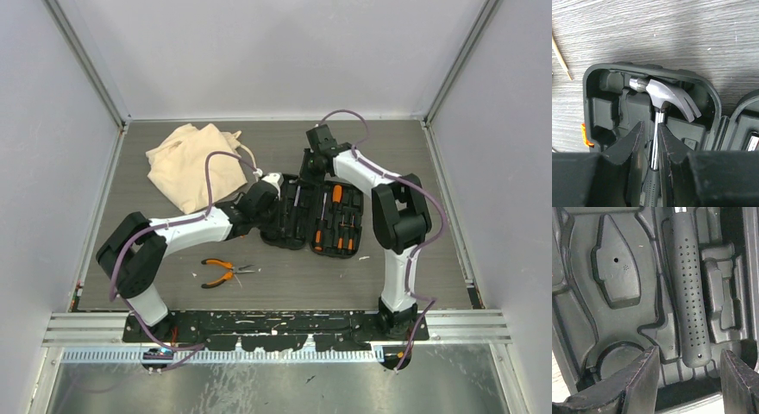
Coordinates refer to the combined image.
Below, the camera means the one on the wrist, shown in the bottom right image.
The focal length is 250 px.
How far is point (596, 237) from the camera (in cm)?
16.3
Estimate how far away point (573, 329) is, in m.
0.149
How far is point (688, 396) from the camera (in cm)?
19.2
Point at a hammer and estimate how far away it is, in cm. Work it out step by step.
Pixel: (687, 292)
Edges: (671, 271), (699, 268)
Size in the image = √((699 - 671)² + (271 - 268)²) = 28 px
Physical size ≈ 2.0 cm
Distance = focal length · physical size / size in the image = 250 · 2.0 / 28 = 17.9 cm
